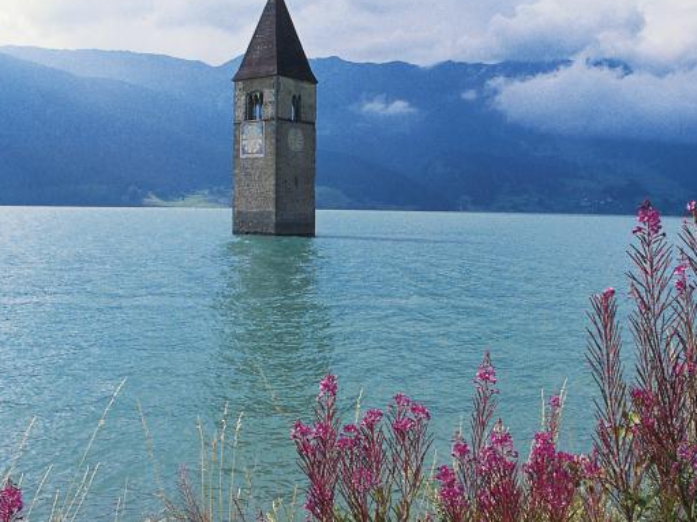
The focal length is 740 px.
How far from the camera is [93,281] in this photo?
34079 millimetres

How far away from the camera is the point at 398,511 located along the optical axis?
9.06ft

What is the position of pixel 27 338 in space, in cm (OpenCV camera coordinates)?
(-848, 207, 1978)

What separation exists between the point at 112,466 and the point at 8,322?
14035 millimetres

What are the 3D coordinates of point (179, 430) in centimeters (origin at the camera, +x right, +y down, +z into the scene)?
(-276, 277, 1212)

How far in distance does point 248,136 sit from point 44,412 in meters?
51.6

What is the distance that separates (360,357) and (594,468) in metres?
14.4

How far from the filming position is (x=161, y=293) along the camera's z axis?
98.8ft

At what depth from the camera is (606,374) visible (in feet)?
8.67

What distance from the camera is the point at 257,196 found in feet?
208

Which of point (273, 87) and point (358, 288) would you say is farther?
point (273, 87)

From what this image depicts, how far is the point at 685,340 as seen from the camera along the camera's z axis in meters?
2.78

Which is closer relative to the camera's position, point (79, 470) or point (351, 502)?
point (351, 502)

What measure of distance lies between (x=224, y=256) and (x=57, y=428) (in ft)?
121

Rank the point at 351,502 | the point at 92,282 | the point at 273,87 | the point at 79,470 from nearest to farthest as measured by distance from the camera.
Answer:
the point at 351,502
the point at 79,470
the point at 92,282
the point at 273,87

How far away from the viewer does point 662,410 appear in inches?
99.0

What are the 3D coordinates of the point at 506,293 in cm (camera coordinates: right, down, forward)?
(668, 140, 3129)

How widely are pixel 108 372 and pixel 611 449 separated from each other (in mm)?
14687

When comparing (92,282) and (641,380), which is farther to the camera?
(92,282)

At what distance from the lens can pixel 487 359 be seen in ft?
11.1

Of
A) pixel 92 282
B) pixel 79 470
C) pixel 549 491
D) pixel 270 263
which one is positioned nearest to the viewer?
pixel 549 491

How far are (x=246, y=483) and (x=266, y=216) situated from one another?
5449cm

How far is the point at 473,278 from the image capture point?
124 feet
